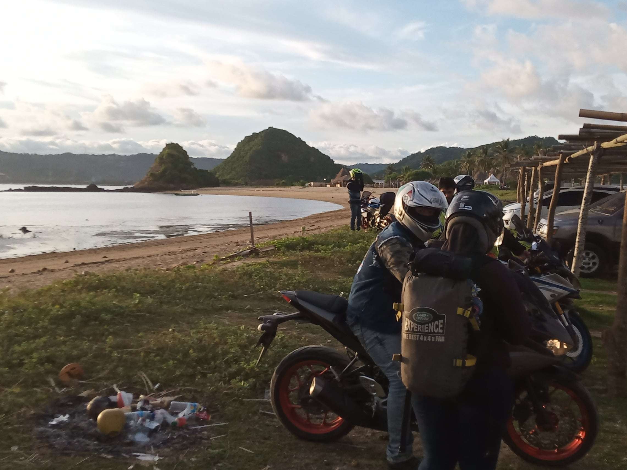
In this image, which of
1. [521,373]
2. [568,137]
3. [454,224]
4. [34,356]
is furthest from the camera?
[568,137]

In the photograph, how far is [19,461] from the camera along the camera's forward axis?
3786 millimetres

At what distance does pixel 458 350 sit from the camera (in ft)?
7.89

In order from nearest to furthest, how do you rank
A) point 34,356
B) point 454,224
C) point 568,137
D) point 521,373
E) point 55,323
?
point 454,224 < point 521,373 < point 34,356 < point 55,323 < point 568,137

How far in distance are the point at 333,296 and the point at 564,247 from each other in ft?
29.5

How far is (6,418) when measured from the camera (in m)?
4.32

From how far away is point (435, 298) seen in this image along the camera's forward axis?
2.43 m

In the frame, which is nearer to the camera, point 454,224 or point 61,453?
point 454,224

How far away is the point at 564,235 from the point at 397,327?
9.17 meters

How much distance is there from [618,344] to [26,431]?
467 centimetres

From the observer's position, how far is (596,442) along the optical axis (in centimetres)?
432

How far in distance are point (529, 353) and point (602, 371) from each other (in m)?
2.86

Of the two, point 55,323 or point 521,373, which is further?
point 55,323

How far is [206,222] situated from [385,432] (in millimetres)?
33195

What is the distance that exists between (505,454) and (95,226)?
34.5m

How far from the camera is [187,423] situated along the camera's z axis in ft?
14.5

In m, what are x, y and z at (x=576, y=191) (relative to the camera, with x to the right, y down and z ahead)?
(6.30, -1.05, 14.14)

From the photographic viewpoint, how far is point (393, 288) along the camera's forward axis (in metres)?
3.64

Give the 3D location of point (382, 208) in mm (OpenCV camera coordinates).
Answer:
(1383, -520, 11970)

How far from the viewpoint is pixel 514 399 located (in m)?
3.70

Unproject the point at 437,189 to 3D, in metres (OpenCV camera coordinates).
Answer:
(0.75, -0.27, 3.59)

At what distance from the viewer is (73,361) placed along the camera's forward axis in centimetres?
538

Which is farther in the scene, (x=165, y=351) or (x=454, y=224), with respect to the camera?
(x=165, y=351)
